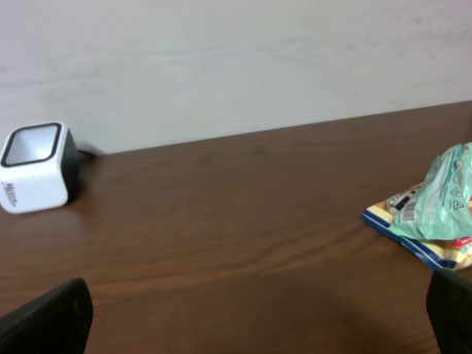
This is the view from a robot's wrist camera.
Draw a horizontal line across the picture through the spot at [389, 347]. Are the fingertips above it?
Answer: Yes.
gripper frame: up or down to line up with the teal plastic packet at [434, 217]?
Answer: Down.
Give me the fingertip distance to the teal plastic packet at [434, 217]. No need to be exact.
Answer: 10 inches.
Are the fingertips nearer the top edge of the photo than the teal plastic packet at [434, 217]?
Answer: No.
